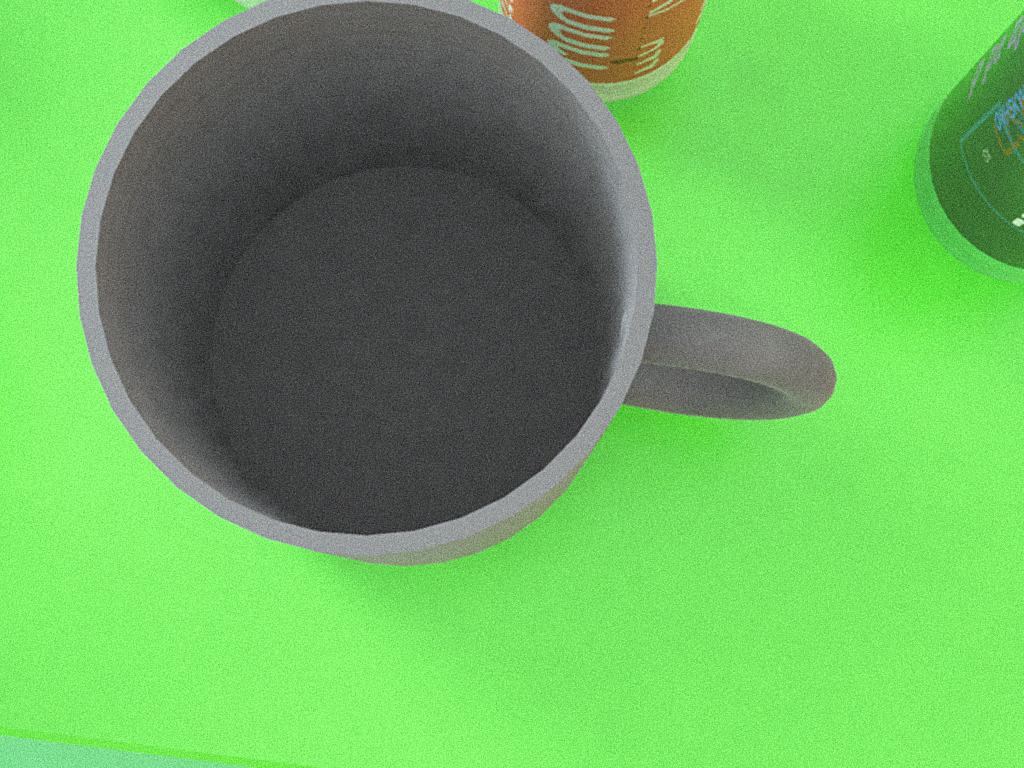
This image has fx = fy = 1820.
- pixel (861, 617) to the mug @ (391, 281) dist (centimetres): 12
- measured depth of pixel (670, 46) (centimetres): 37
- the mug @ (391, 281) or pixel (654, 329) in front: pixel (654, 329)
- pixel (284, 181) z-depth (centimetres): 37
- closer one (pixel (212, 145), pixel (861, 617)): pixel (212, 145)
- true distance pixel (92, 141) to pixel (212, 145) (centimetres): 9
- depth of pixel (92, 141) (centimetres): 39
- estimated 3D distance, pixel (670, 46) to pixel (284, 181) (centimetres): 8
